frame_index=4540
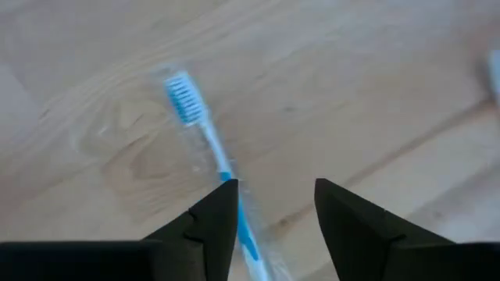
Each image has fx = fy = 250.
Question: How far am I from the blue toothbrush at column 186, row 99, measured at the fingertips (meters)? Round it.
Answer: ~0.08 m

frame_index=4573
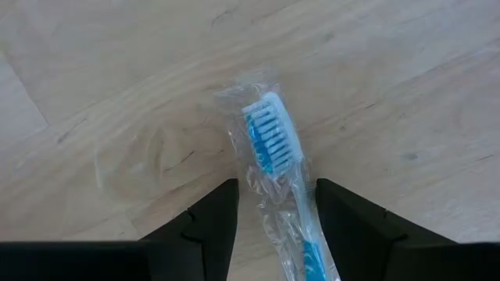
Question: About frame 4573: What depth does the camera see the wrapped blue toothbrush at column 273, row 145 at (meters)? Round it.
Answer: ~0.09 m

